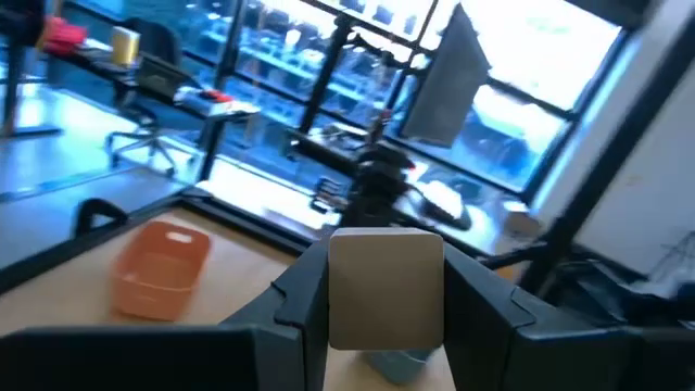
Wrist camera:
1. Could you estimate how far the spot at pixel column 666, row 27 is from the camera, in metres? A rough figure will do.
~2.67 m
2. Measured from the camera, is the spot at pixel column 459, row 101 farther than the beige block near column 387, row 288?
yes
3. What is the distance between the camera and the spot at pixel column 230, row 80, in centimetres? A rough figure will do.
~348 cm
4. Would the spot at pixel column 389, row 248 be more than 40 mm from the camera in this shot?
yes
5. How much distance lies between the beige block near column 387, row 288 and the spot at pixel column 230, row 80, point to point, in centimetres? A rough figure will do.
~380 cm
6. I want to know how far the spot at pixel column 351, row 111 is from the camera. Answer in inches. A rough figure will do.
~131 in
